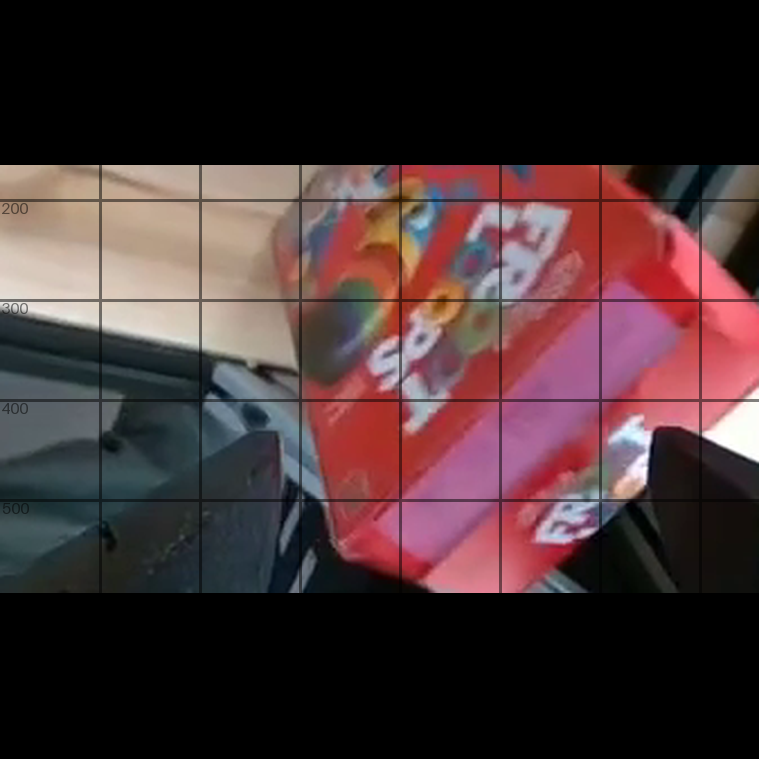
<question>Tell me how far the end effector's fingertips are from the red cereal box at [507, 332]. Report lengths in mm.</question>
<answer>Approximately 20 mm.</answer>
